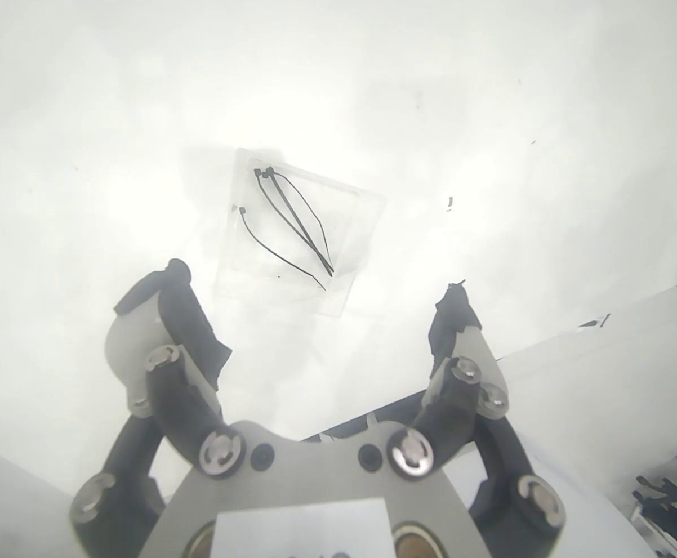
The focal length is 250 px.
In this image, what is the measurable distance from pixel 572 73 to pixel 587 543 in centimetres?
38.5

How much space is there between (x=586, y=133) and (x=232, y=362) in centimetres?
36.7

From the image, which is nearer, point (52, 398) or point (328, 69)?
point (328, 69)

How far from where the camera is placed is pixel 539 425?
5.609 feet

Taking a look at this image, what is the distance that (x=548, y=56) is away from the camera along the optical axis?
19.2 centimetres

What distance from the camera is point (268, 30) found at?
14.8cm

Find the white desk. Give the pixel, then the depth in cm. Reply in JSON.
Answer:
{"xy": [481, 96], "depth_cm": 19.2}

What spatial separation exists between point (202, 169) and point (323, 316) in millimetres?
154

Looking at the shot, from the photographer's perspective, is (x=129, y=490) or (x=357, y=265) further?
(x=357, y=265)

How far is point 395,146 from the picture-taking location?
191 millimetres

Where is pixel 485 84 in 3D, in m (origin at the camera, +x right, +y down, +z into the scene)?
(0.104, -0.140, 0.189)

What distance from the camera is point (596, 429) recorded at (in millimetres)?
1888

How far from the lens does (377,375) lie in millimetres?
285

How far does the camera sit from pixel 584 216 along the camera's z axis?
25.8 cm

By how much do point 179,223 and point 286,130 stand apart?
10.2cm

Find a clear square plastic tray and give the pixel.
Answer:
(368, 210)

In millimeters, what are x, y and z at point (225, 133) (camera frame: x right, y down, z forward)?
(-77, -97, 162)

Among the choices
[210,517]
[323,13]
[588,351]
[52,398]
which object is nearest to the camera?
[210,517]

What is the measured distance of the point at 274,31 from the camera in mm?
149
